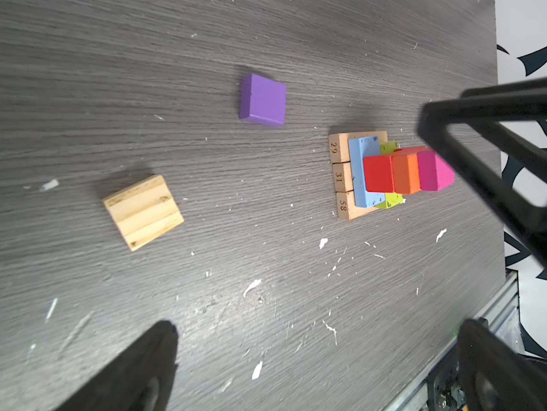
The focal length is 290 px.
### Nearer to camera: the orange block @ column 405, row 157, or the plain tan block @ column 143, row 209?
The plain tan block, it seems.

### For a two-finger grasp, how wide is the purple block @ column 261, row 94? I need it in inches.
Maybe 1.3 inches.

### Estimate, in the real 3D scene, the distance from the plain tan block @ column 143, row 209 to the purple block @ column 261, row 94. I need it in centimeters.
Looks like 10.3 centimeters.

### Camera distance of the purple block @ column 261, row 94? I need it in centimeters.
20.8 centimeters.

